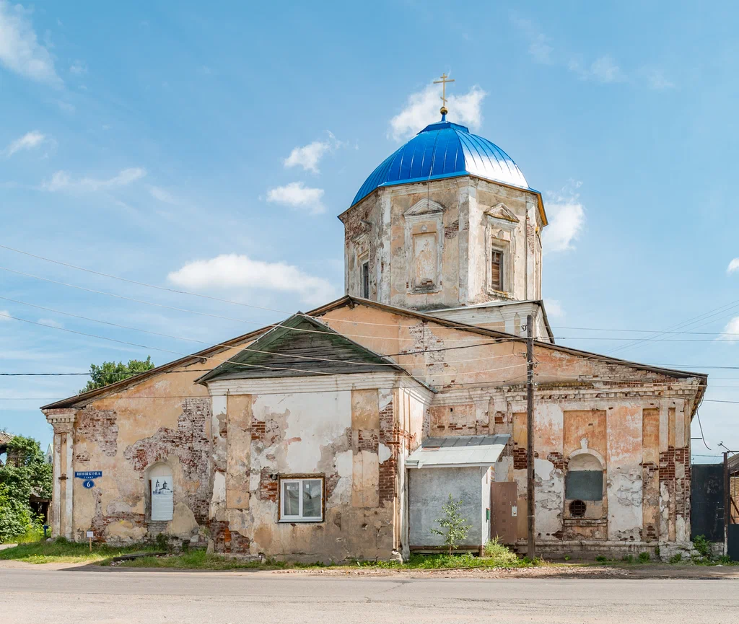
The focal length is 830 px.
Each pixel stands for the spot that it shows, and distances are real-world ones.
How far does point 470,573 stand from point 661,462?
625cm

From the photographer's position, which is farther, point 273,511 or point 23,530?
point 23,530

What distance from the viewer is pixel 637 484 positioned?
63.1ft

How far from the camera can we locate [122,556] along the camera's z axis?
19750 millimetres

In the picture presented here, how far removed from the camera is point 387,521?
680 inches

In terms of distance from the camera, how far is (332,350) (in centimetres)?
1850

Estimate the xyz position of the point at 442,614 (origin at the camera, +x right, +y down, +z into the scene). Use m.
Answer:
(0.83, 3.44, 9.38)

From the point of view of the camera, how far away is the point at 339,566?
17062 millimetres

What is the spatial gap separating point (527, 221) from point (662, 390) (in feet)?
23.0

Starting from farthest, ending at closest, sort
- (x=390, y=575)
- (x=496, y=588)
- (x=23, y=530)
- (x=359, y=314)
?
(x=23, y=530) > (x=359, y=314) > (x=390, y=575) > (x=496, y=588)

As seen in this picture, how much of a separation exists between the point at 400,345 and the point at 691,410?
7.29 meters

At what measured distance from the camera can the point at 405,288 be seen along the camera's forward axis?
23.4 metres

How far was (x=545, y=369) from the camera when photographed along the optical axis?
20453 mm

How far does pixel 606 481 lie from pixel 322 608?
1140 centimetres

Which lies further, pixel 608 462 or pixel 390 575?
pixel 608 462

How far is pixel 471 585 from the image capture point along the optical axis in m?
12.6

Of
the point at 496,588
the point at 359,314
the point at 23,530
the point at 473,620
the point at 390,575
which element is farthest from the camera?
the point at 23,530

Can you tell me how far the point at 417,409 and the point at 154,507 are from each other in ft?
25.7

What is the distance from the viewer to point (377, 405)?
17.9 metres

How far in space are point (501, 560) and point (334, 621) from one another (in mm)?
8836

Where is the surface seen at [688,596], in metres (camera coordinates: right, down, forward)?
(4.17, 3.72, 10.80)

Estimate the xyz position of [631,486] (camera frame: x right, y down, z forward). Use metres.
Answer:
(6.12, 4.07, 19.27)

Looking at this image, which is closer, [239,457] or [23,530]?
[239,457]
